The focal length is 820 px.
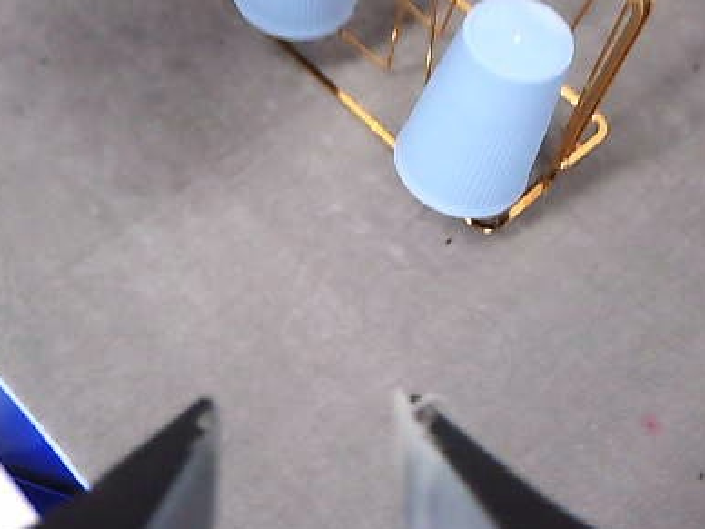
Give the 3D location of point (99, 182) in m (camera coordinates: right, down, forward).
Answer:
(-0.161, -0.052, 0.515)

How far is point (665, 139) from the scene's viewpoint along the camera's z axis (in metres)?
0.57

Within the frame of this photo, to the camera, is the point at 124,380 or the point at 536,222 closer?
the point at 124,380

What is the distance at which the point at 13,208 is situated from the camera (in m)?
0.50

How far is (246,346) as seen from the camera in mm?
478

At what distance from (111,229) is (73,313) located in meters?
0.06

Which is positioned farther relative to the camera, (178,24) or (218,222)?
(178,24)

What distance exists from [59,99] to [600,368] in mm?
385

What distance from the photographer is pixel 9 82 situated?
54.0 centimetres

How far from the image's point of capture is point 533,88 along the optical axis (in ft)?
1.31

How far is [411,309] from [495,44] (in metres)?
0.17

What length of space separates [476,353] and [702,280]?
154 millimetres

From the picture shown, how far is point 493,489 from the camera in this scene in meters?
0.10

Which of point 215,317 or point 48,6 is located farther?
point 48,6

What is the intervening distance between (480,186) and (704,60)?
25.2cm

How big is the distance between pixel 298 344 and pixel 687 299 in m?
0.24

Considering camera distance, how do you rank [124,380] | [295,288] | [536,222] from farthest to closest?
[536,222] > [295,288] > [124,380]

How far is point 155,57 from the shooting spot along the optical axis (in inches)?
22.08

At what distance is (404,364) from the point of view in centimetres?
48.3

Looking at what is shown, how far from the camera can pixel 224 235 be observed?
0.51 m

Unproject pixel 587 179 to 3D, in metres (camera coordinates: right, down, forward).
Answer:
(0.155, -0.057, 0.549)

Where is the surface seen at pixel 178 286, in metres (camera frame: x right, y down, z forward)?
(-0.105, 0.013, 0.490)

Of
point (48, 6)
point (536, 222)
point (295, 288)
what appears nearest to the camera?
point (295, 288)
